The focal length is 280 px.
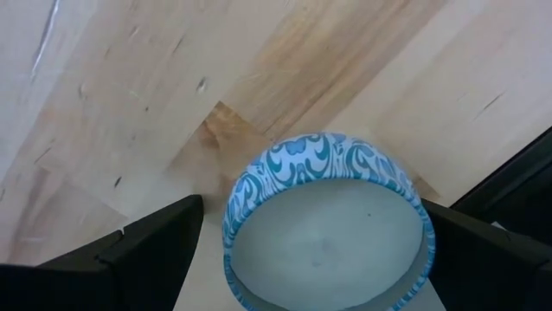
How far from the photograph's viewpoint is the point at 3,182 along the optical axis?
10.4cm

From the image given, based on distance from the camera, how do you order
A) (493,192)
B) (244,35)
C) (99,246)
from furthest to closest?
(493,192), (244,35), (99,246)

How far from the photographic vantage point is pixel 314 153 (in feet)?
0.238

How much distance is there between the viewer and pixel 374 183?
0.070 metres

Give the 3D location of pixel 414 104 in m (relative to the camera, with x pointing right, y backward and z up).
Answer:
(0.048, -0.095, 0.017)

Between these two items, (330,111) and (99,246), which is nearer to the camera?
(99,246)

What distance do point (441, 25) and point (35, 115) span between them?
135 mm

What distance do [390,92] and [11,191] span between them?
14.3 cm

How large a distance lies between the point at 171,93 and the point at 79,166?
4.6 centimetres

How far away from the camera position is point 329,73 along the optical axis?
9.0cm

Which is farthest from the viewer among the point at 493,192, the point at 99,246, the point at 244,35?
the point at 493,192

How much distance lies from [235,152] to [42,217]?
0.272ft

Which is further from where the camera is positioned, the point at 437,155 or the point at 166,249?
the point at 437,155

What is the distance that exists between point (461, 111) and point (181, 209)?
10.1 centimetres

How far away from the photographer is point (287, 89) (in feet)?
0.303

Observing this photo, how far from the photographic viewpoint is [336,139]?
0.078 m

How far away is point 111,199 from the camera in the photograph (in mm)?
108

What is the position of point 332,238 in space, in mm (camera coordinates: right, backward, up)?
(18, -88, -26)

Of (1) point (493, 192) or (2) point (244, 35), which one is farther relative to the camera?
(1) point (493, 192)

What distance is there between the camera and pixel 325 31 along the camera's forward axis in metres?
0.085

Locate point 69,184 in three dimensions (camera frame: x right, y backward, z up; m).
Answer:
(-0.078, -0.105, -0.011)

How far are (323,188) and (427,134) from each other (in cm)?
5.0

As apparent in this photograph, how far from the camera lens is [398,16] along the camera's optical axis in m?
0.084
